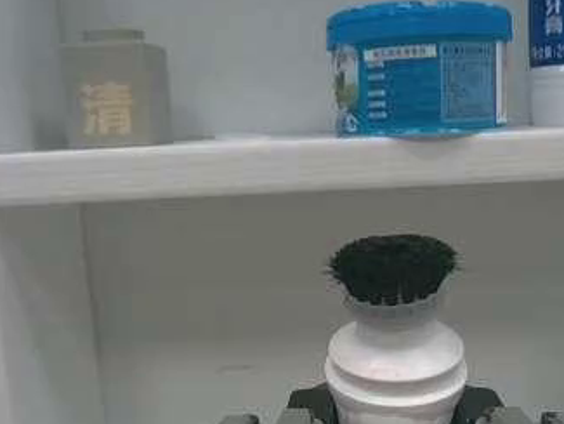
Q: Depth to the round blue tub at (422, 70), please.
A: approx. 227 millimeters
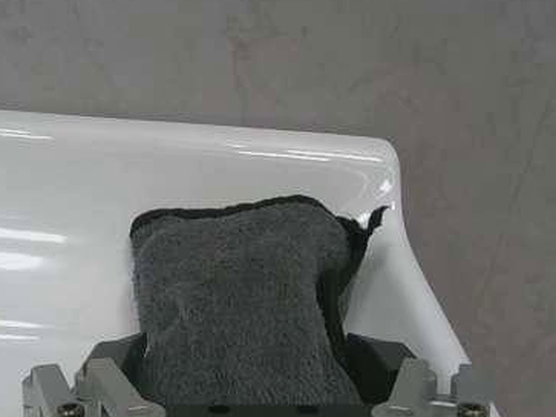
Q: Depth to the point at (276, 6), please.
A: approx. 272 millimeters
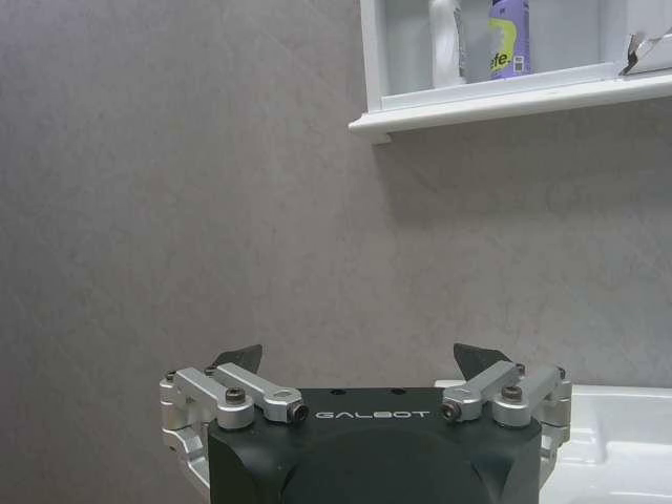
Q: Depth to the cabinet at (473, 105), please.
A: approx. 460 millimeters
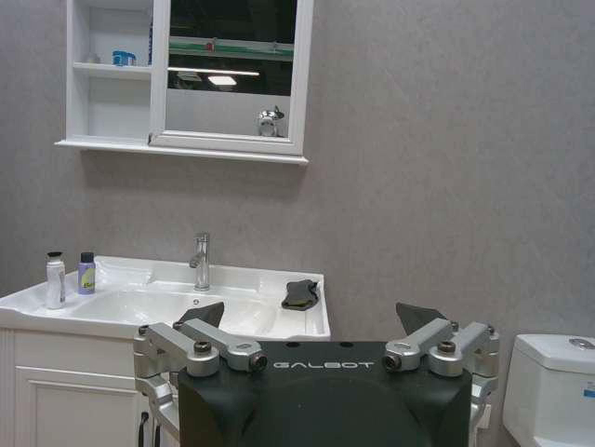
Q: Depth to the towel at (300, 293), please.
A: approx. 1100 millimeters
